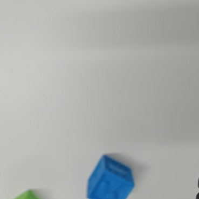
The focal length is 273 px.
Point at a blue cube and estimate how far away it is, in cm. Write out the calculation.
Pixel: (110, 183)
Opposite edges: (91, 173), (128, 193)
Size in pixels = √((128 − 91)² + (193 − 173)²) = 42 px
Actual size ≈ 6.8 cm
Depth = focal length × actual size ÷ size in pixels = 273 × 6.8 ÷ 42 = 44.2 cm
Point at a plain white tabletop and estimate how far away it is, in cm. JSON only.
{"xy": [90, 58], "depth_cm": 41.2}
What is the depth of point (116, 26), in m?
0.400
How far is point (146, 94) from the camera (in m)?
0.424
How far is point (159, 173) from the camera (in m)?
0.457
